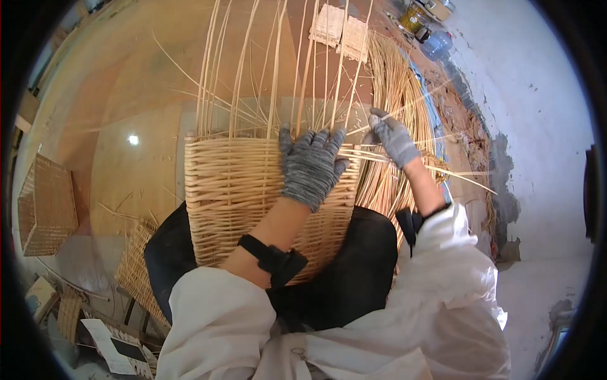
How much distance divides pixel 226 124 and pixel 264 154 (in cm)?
54.7

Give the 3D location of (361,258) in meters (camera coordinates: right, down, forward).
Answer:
(0.113, 0.120, 0.345)

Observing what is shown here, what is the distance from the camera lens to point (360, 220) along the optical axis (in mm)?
376

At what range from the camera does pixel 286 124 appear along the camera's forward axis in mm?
298

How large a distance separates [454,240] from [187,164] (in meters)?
0.430

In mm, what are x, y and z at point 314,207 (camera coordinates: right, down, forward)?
(19, 17, 285)

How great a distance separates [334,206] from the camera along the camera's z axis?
38.0 cm

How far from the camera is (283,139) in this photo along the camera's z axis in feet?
0.966

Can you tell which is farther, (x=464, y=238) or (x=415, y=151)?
(x=415, y=151)

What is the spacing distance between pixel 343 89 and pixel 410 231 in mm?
882

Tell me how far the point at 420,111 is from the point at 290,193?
1037 millimetres

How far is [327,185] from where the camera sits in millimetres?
296

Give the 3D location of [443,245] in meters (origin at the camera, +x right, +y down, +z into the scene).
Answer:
(0.218, 0.076, 0.235)

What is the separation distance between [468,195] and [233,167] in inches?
60.42

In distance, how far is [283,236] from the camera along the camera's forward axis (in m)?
0.271

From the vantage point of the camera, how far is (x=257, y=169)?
0.310 m

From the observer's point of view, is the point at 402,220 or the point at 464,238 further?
the point at 402,220

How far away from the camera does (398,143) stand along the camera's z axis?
0.956 ft

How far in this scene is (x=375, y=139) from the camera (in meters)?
0.368

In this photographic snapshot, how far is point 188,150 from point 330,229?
302 millimetres
